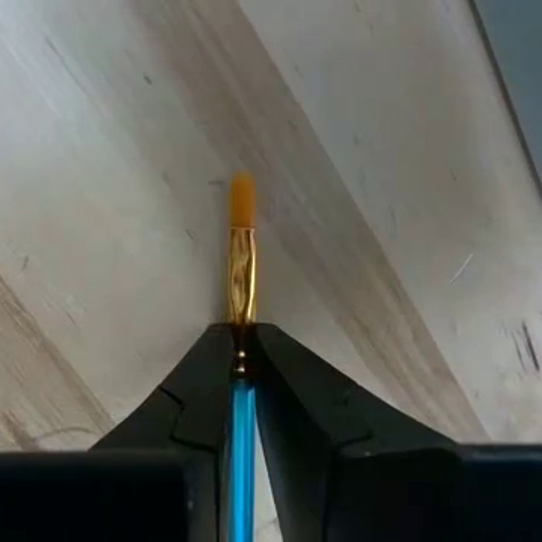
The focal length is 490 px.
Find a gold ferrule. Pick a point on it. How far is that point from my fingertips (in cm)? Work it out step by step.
Where the fingertips would meet: at (253, 351), depth: about 10.9 cm
Gold ferrule: at (243, 258), depth: about 10.4 cm
Forward = object depth - fingertip depth = 10.4 - 10.9 = -0.5 cm
Right of the fingertips: about -0.3 cm
Down from the fingertips: about -2.0 cm
Distance = sqrt(forward^2 + right^2 + down^2) = sqrt((-0.5)^2 + (-0.3)^2 + (-2.0)^2) = 2.1 cm
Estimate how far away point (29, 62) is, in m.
0.095
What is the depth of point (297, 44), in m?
0.097
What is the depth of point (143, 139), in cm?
9.9
